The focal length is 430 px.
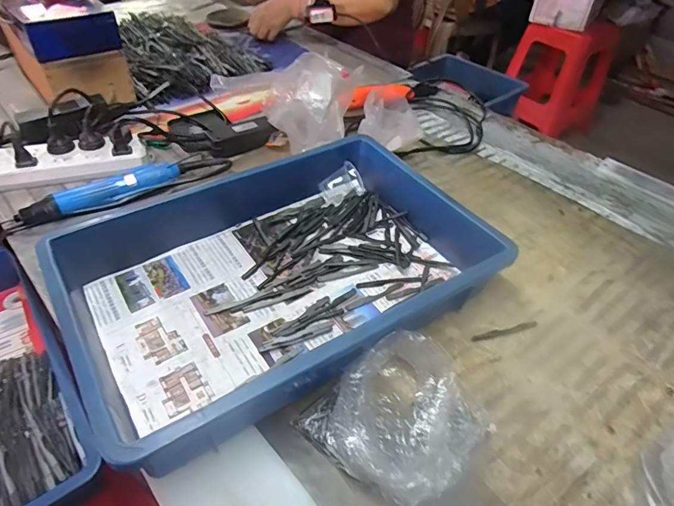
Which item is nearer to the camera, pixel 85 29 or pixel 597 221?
pixel 597 221

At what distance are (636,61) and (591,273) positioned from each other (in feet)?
7.91

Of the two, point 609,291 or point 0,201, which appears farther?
point 0,201

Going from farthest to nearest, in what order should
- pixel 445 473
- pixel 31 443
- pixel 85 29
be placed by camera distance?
pixel 85 29 > pixel 31 443 > pixel 445 473

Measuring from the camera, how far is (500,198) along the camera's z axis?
0.66m

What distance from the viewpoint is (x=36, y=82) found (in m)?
0.86

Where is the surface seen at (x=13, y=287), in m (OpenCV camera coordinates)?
(-0.514, 0.054, 0.685)

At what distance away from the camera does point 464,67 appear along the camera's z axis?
4.233 ft

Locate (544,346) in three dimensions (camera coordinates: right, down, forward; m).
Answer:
(0.229, 0.103, 0.477)

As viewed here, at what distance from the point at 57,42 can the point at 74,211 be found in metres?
0.37

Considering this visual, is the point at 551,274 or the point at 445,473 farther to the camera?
the point at 551,274

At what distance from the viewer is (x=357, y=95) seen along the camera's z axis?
80.4cm

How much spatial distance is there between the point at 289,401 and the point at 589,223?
50.4 centimetres

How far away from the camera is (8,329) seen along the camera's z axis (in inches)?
25.44

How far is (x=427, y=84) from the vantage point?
86.5cm

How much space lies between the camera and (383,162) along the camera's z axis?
63.2 cm

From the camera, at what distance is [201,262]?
1.734ft

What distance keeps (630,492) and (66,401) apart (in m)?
0.58

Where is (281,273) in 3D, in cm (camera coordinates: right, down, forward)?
(-6.7, 2.5, 52.1)

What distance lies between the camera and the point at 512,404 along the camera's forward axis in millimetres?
425

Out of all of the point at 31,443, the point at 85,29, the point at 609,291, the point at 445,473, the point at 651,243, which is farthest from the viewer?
the point at 85,29

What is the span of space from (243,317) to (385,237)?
0.22 meters

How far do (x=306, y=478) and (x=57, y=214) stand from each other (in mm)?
457
